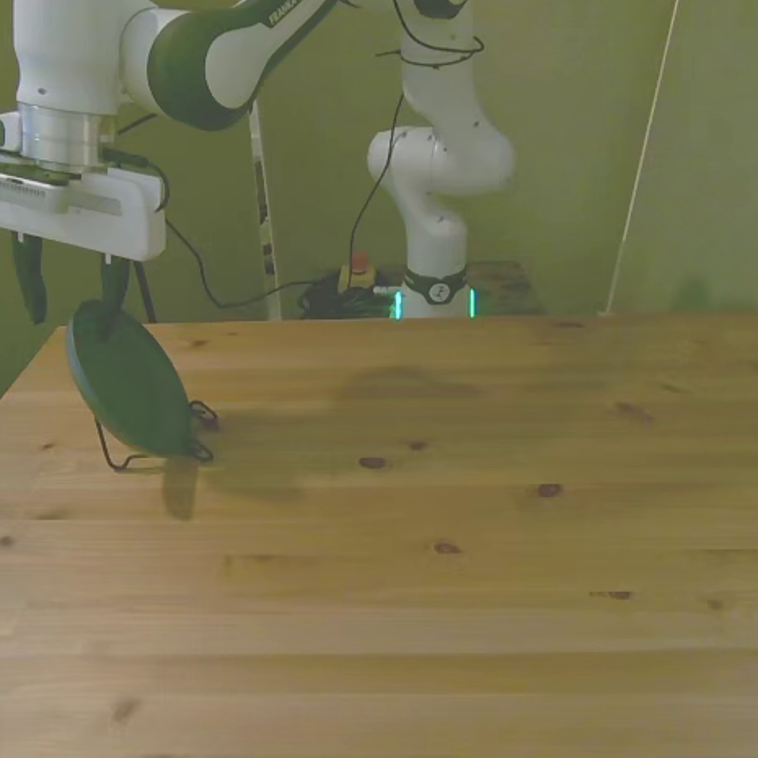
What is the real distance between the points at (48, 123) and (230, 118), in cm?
15.9
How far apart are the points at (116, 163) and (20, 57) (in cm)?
11.2
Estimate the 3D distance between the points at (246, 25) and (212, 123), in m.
0.089
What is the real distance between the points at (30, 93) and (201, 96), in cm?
14.9
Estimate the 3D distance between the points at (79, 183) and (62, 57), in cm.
10.7
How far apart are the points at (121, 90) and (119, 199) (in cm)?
11.0
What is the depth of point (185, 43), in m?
0.533
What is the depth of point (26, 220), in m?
0.625
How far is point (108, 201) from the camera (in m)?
0.594
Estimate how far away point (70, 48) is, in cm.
53.5
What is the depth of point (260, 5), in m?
0.573
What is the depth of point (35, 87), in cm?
54.8
